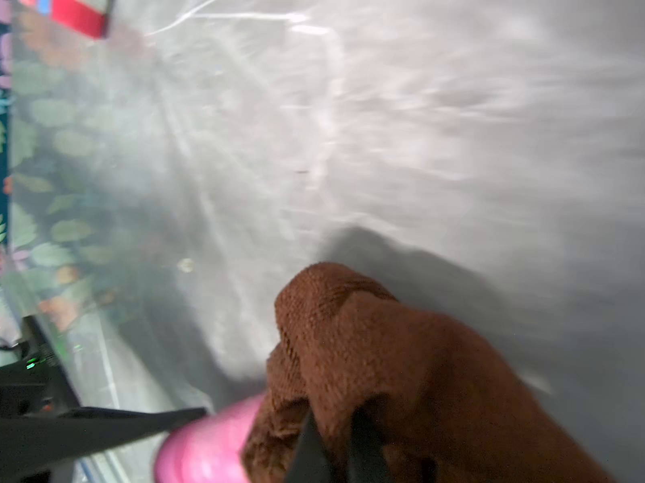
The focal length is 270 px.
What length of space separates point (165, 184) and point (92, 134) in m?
0.127

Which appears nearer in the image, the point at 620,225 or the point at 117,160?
the point at 620,225

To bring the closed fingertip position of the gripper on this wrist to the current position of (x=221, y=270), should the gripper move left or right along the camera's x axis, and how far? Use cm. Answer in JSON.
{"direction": "left", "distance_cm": 5.7}

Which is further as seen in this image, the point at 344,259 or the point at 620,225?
the point at 344,259

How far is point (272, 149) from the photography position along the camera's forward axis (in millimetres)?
124

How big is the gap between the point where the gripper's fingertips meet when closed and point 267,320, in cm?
4.7

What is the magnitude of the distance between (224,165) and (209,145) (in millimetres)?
17

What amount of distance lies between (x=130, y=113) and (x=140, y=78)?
2.5 centimetres

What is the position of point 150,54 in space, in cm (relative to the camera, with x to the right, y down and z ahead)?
(-11.2, -11.4, 17.7)

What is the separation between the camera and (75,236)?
0.879 feet

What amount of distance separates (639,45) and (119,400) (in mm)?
338

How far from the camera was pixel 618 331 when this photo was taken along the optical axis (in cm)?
6.5

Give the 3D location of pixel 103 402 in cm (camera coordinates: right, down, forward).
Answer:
(-19.5, 13.4, 25.0)

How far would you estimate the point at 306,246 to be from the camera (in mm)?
116

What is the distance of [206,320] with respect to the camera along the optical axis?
0.158 m

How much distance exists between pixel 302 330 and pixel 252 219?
6.3cm

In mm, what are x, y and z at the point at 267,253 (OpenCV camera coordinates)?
(-25, 5, 128)

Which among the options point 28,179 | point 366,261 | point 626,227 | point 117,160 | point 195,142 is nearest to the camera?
point 626,227

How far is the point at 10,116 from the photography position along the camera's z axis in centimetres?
38.0

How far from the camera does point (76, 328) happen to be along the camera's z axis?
0.279 m

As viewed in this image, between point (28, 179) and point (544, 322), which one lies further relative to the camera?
point (28, 179)

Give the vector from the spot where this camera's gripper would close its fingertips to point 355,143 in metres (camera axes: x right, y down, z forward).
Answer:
(0.009, -0.083, 0.004)

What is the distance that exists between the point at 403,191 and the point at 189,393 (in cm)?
17.2

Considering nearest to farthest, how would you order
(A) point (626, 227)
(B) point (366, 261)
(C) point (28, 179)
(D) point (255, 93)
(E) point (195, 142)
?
(A) point (626, 227) < (B) point (366, 261) < (D) point (255, 93) < (E) point (195, 142) < (C) point (28, 179)

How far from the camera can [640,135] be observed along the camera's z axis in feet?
0.199

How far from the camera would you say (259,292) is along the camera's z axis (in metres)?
0.133

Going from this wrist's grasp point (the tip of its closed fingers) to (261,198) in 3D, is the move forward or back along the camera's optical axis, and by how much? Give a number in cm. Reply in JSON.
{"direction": "forward", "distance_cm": 3.3}
